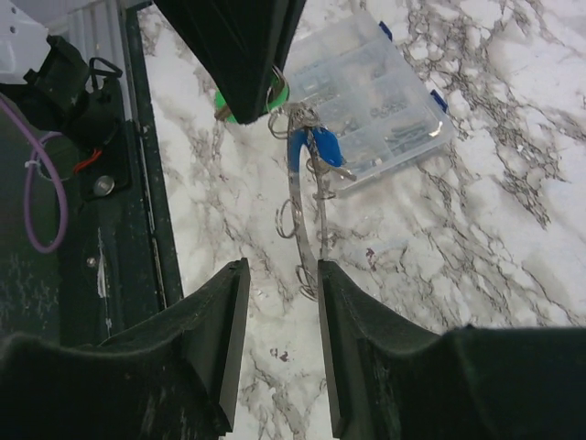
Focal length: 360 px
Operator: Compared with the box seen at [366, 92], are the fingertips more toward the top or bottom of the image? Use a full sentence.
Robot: The fingertips are closer to the bottom edge than the box seen at [366, 92].
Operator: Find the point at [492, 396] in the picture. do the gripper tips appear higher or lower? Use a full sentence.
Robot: The gripper tips are higher in the picture.
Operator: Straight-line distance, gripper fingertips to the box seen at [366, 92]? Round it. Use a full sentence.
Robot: From the fingertips, the distance to the box seen at [366, 92] comes to 35 cm.
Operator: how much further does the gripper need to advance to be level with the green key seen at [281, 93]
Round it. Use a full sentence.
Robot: In the pointing direction, the distance still to close between the jaws and the green key seen at [281, 93] is 9 cm.
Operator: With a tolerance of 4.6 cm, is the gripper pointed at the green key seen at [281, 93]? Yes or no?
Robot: Yes.
